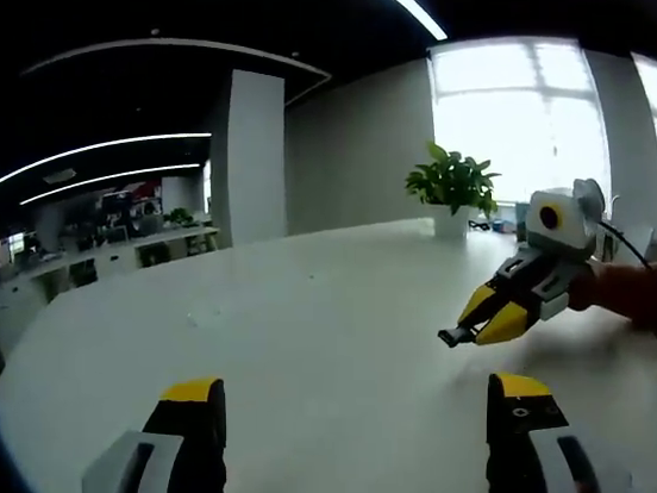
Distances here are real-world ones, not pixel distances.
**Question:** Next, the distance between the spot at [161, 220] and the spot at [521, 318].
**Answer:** 4.30 m.

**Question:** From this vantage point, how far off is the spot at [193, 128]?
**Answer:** 4.07 m.

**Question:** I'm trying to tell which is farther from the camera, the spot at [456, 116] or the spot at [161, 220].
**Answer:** The spot at [161, 220].

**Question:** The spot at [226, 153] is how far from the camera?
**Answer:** 2.29 m.

